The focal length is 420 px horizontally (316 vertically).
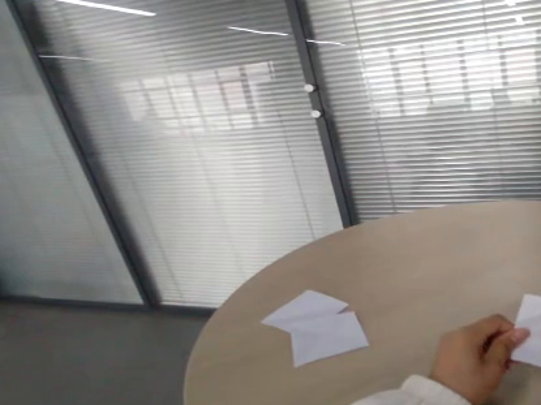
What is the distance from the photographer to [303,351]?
0.551m

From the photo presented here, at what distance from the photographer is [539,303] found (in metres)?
0.340

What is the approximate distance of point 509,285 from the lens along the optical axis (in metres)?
0.550

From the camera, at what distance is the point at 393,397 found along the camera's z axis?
0.337m

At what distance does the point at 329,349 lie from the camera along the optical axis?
1.767ft

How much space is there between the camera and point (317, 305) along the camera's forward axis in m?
0.641

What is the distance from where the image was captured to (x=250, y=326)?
24.87 inches

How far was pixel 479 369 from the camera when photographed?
33.0cm

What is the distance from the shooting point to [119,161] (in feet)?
6.703
